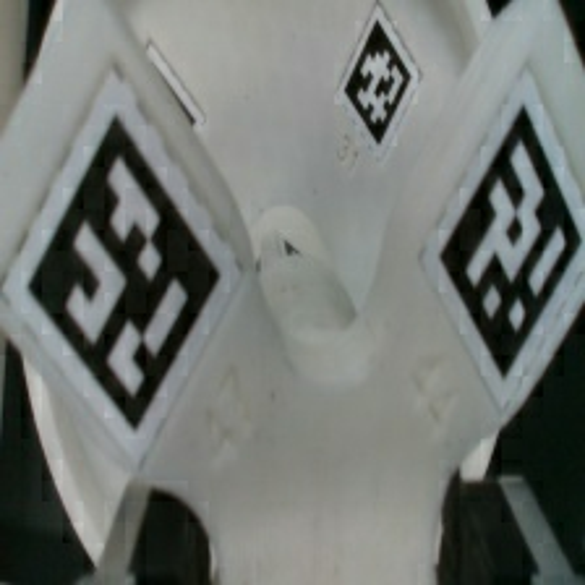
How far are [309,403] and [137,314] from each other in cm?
2.8

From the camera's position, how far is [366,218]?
0.540ft

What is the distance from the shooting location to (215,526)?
7.0cm

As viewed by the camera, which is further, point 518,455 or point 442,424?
point 518,455

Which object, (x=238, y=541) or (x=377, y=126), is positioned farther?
(x=377, y=126)

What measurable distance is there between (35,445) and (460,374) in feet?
0.599

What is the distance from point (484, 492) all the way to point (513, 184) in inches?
1.32

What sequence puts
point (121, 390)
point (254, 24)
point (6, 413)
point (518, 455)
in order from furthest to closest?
1. point (518, 455)
2. point (6, 413)
3. point (254, 24)
4. point (121, 390)

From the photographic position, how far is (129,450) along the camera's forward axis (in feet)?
0.210

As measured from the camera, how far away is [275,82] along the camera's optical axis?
6.07 inches

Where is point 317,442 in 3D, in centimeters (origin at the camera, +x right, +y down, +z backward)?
(0.4, 1.5, -7.0)

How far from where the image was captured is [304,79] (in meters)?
0.155

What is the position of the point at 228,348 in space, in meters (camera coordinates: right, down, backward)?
(-0.011, 0.005, -0.065)

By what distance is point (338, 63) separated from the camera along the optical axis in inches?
6.10

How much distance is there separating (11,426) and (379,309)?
0.178 m

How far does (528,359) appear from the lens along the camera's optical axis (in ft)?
0.233

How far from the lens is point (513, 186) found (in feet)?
0.214

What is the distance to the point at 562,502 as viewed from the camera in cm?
21.3

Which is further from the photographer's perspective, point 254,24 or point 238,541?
point 254,24

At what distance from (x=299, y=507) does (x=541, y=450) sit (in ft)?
0.604

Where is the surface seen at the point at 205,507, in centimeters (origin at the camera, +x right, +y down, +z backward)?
(-1.5, 2.1, -6.9)

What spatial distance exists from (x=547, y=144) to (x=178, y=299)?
5.9cm

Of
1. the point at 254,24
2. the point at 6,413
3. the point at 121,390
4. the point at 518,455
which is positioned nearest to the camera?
the point at 121,390
